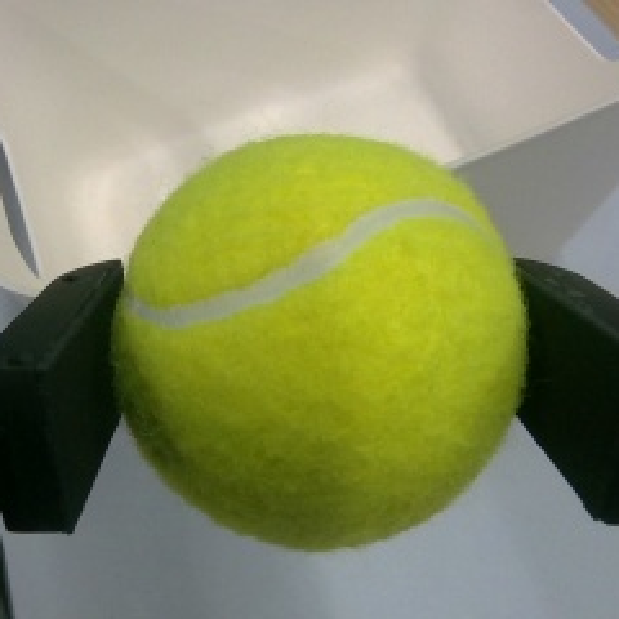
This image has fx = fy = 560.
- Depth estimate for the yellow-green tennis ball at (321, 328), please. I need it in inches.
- The depth is 2.8 in.
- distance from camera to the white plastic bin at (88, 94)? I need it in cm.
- 29.2 cm from the camera.
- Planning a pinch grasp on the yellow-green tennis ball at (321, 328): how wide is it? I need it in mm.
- My estimate is 63 mm.
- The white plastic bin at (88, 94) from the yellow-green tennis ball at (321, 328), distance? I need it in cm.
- That's roughly 26.8 cm.
